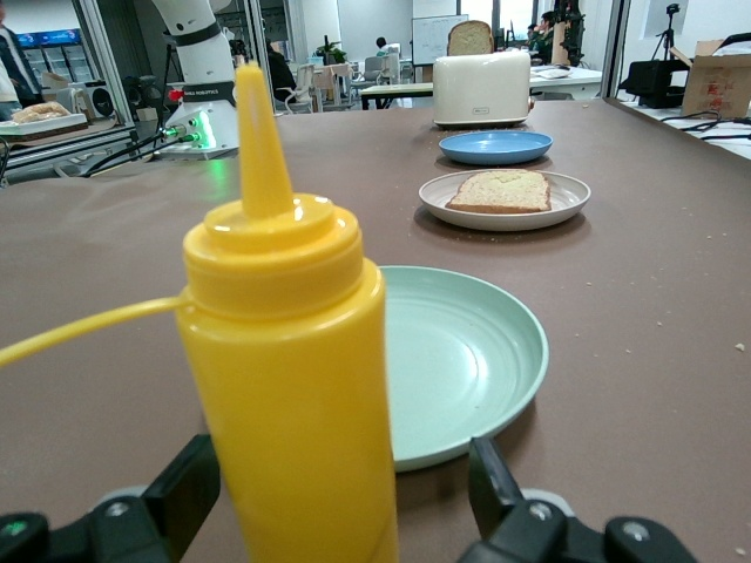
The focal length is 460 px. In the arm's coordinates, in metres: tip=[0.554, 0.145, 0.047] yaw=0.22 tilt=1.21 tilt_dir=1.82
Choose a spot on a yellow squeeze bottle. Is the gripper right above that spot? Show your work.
Yellow squeeze bottle: at (279, 323)
Going straight down, the gripper lands at: (364, 543)
Error right in the picture ≈ -0.001 m
Error up in the picture ≈ -0.046 m (as if seen from straight overhead; perspective puts the point's pixel above the landing spot)
Picture right, in the arm's axes = (cos(yaw), sin(yaw)) = (cos(0.22), sin(0.22)) = (0.976, 0.218)
Picture up, in the arm's axes = (-sin(yaw), cos(yaw)) = (-0.218, 0.976)
Move = error right × picture right + error up × picture up = -0.001 × (0.976, 0.218) + (-0.046) × (-0.218, 0.976) = (0.009, -0.045) m
Goal = tip + move = (0.554, 0.145) + (0.009, -0.045) = (0.563, 0.100) m
Distance to move = √(0.009² + (-0.045)²) = 0.046 m
Lined up (within 0.02 m)? 0.046 ≥ 0.02, so no
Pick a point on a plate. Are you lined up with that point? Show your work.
Plate: at (465, 343)
Going straight down, the gripper lands at: (364, 543)
Error right in the picture ≈ 0.066 m
Error up in the picture ≈ 0.132 m
Picture right, in the arm's axes = (cos(yaw), sin(yaw)) = (cos(0.22), sin(0.22)) = (0.976, 0.218)
Picture up, in the arm's axes = (-sin(yaw), cos(yaw)) = (-0.218, 0.976)
Move = error right × picture right + error up × picture up = 0.066 × (0.976, 0.218) + 0.132 × (-0.218, 0.976) = (0.036, 0.143) m
Goal = tip + move = (0.554, 0.145) + (0.036, 0.143) = (0.590, 0.288) m
Distance to move = √(0.036² + 0.143²) = 0.147 m
Lined up (within 0.02 m)? 0.147 ≥ 0.02, so no
